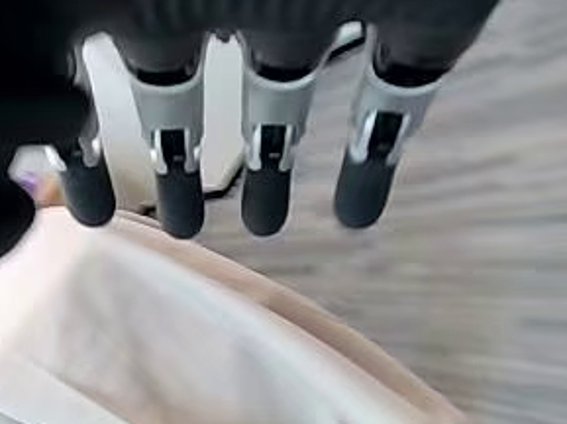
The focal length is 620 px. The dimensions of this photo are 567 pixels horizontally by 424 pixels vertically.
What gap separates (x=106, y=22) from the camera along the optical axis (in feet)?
0.23

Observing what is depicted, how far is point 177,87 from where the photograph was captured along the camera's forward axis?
5.43 inches

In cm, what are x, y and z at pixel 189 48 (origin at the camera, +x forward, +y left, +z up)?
(11.9, 1.8, 2.9)

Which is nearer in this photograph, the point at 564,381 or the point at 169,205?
the point at 169,205

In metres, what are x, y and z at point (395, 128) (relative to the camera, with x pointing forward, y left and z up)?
(0.139, -0.023, 0.017)

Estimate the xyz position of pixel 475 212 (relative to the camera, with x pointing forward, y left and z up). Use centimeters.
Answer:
(97.1, -27.6, -0.7)

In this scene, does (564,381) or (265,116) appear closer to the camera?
(265,116)

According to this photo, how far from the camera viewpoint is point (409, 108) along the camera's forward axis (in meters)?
0.13

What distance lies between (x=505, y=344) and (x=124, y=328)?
0.53 meters

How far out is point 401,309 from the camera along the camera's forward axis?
93.4cm

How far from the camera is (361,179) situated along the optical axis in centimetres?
15.4

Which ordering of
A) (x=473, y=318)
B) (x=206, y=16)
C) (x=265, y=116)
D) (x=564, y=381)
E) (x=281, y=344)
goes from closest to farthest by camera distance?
(x=206, y=16), (x=265, y=116), (x=281, y=344), (x=564, y=381), (x=473, y=318)

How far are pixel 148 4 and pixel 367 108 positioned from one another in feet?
0.22

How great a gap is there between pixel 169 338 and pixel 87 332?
0.211 ft

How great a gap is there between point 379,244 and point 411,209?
7.4cm

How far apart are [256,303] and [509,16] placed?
36.40 inches

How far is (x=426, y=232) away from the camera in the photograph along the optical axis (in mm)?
1008

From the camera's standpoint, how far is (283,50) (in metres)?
0.12

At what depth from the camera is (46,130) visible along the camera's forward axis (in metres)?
0.07

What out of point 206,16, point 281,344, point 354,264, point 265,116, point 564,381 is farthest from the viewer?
point 354,264

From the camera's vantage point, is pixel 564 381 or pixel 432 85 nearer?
pixel 432 85

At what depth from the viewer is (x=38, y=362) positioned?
16.58 inches

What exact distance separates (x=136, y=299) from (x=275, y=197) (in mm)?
313
